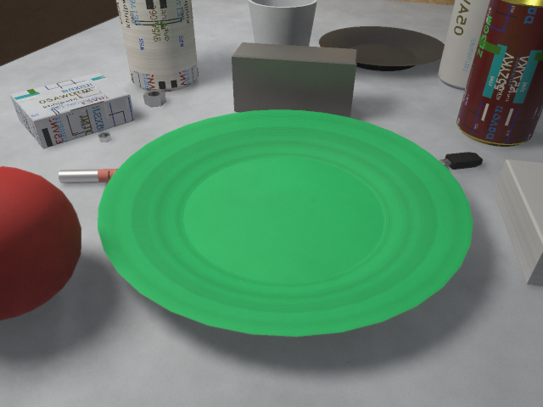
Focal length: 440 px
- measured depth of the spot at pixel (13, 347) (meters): 0.230
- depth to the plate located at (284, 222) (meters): 0.305
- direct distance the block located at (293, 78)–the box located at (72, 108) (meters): 0.201
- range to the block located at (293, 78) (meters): 0.418
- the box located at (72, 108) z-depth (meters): 0.392
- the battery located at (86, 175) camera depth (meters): 0.342
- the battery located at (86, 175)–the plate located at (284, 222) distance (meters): 0.160
